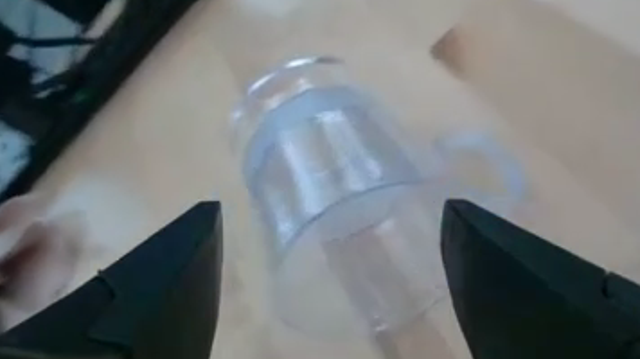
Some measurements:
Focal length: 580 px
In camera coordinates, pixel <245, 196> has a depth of 321 millimeters.
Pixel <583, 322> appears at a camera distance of 68 millimeters.
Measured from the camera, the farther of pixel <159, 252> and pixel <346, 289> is pixel <346, 289>.
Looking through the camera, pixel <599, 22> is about 226 millimeters away.
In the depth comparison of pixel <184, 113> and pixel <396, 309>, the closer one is pixel <396, 309>.
